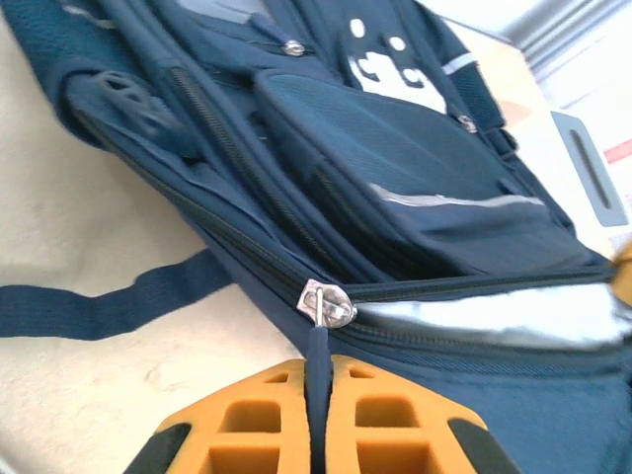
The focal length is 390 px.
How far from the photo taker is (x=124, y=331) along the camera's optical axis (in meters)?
0.215

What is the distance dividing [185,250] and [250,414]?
192 mm

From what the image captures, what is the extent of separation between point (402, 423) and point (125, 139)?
0.126 metres

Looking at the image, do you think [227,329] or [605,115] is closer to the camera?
[227,329]

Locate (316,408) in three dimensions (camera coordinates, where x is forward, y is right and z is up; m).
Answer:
(0.069, 0.001, -0.031)

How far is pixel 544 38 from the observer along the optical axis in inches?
28.44

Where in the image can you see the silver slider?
[326,301]

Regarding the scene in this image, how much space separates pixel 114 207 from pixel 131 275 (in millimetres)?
44

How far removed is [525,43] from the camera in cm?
74.9

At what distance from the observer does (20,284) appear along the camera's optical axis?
196 mm

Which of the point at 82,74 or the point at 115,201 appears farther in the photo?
the point at 115,201

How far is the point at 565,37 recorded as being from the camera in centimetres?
69.6

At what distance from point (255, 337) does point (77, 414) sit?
0.104 meters

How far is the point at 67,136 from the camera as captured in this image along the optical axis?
0.780 feet

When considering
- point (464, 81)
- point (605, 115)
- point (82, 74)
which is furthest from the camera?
point (605, 115)

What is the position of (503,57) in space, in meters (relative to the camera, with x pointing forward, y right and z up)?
(0.647, 0.324, 0.300)

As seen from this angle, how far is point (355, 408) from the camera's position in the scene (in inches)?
2.76

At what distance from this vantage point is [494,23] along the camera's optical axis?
735 millimetres
